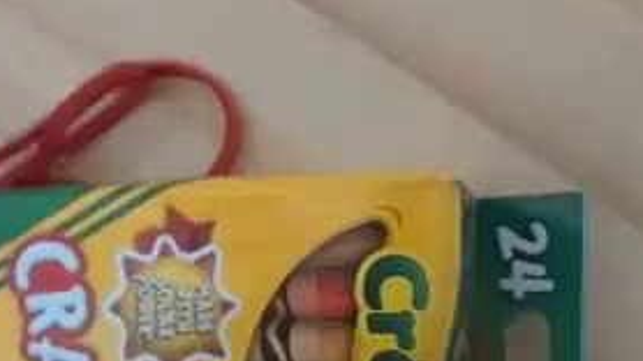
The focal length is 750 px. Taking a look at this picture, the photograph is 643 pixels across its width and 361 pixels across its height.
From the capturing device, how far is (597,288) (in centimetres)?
12.1

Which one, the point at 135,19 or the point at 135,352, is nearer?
the point at 135,352

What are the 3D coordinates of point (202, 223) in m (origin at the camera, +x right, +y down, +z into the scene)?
(-0.018, 0.007, 0.115)

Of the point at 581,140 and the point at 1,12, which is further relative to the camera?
the point at 1,12

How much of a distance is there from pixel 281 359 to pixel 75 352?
0.108 ft

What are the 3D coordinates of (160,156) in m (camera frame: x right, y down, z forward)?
(-0.030, -0.004, 0.146)

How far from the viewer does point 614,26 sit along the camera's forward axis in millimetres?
126

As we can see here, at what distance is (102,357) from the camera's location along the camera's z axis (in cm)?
11.5

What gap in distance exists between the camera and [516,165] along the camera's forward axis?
0.127m

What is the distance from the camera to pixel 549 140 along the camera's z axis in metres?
0.126

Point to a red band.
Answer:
(114, 114)

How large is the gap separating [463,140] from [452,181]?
0.024 metres

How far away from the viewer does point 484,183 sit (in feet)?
0.421

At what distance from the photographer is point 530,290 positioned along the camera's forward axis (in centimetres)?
11.9

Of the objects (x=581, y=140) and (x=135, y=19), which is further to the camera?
(x=135, y=19)

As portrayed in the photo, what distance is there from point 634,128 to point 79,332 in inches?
3.73

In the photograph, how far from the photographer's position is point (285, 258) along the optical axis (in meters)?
0.111

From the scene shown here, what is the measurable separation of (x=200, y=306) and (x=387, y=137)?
0.045 metres
